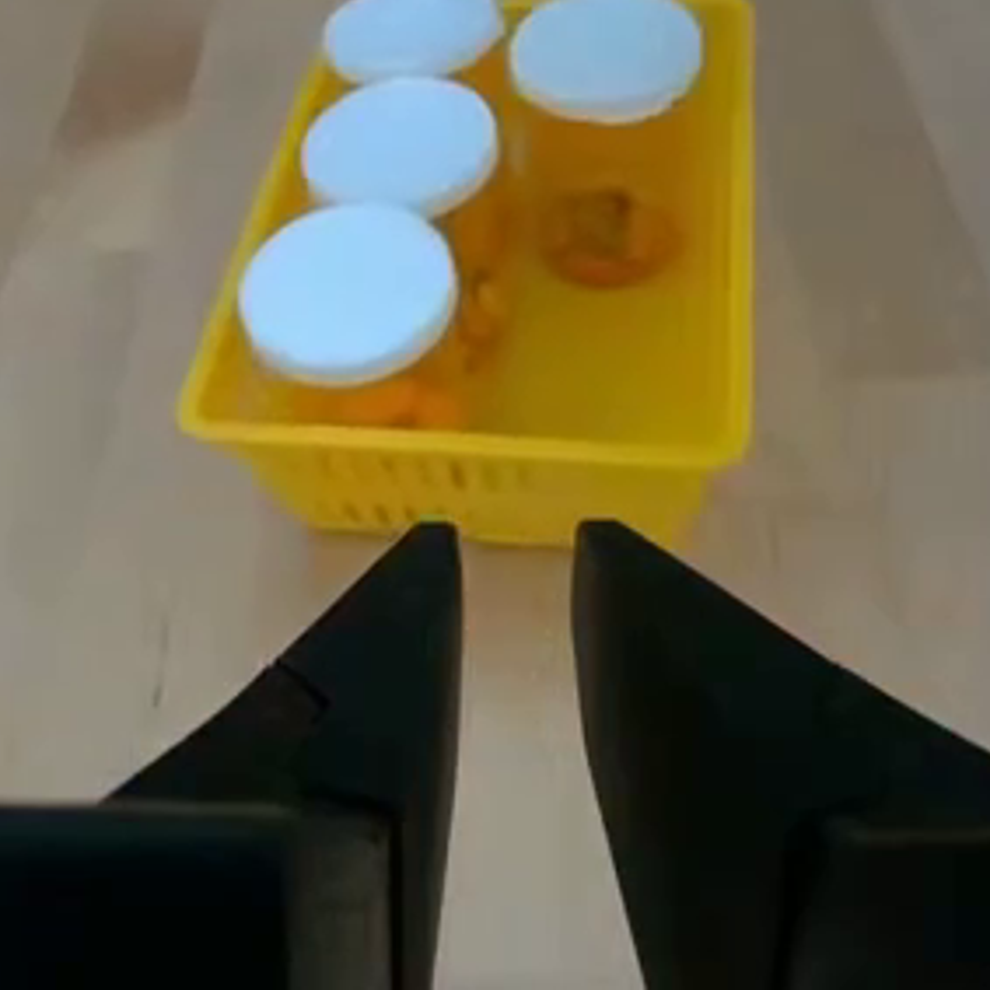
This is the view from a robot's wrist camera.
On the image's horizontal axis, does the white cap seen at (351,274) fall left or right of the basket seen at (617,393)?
Left

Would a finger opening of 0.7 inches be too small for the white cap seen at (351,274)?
Yes

